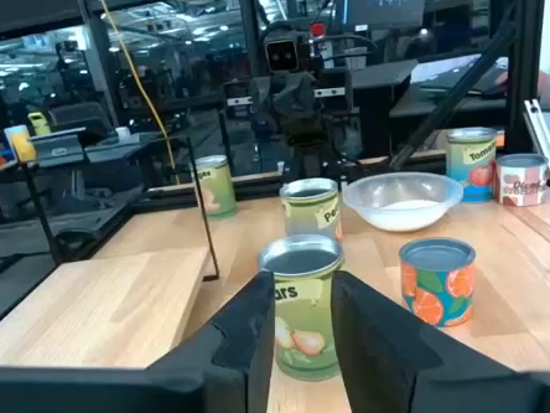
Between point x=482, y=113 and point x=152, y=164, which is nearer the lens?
point x=482, y=113
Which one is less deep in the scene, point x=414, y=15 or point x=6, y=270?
point x=414, y=15
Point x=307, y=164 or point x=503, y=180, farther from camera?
point x=307, y=164
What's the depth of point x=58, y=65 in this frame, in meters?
3.38 m
